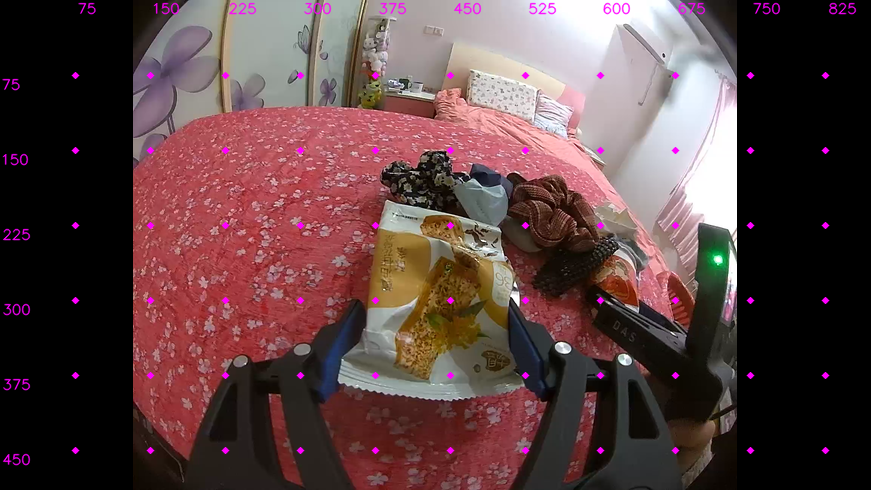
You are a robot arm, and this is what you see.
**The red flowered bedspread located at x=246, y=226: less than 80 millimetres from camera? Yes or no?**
No

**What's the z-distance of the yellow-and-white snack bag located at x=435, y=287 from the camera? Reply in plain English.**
Roughly 107 millimetres from the viewpoint.

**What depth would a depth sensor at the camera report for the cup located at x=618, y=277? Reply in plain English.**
The cup located at x=618, y=277 sits about 169 millimetres away.

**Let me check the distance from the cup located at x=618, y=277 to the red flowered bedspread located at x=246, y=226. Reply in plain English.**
Estimated: 356 millimetres.

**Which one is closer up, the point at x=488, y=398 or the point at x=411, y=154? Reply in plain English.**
The point at x=488, y=398 is closer to the camera.

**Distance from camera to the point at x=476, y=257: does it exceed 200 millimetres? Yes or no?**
No

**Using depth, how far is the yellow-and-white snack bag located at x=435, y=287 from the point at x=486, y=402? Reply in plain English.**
roughly 89 millimetres

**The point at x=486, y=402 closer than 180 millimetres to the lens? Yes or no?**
Yes

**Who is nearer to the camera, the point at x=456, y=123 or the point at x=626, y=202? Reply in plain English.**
Pretty sure it's the point at x=456, y=123.

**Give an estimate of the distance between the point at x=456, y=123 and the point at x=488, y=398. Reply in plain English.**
I get 1405 millimetres.

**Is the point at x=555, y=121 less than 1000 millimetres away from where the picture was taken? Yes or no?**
No

